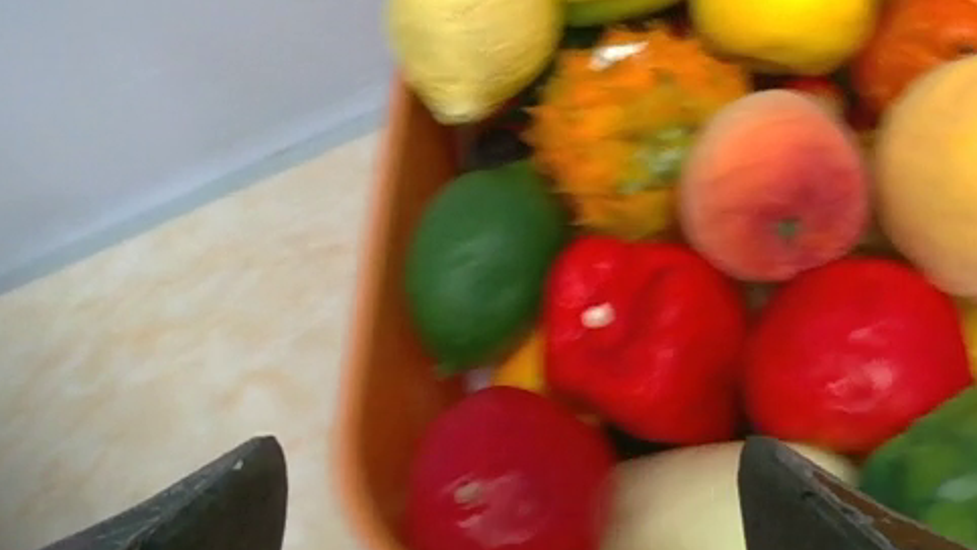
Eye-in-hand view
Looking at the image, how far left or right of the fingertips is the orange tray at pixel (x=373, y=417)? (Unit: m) left: 0.057m
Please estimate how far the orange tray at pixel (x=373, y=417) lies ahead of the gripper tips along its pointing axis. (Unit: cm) 11.1cm
